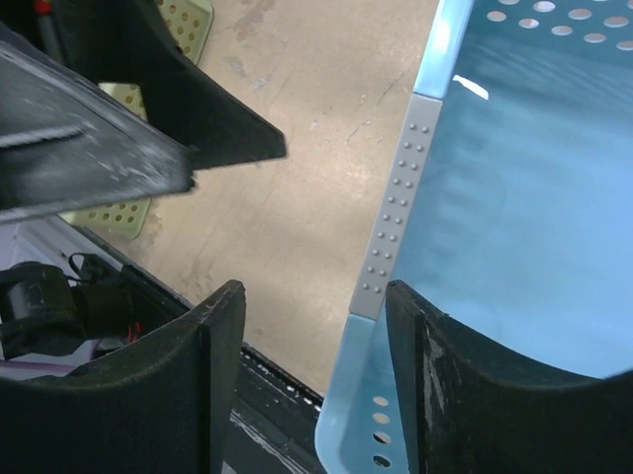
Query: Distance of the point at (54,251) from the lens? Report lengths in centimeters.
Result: 62.4cm
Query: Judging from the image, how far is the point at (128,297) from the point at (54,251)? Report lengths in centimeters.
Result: 20.3cm
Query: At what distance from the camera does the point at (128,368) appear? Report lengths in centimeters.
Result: 7.3cm
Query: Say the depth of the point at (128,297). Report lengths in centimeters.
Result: 50.7cm
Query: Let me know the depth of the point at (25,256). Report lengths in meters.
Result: 0.666m
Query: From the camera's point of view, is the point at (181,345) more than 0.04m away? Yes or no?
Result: yes
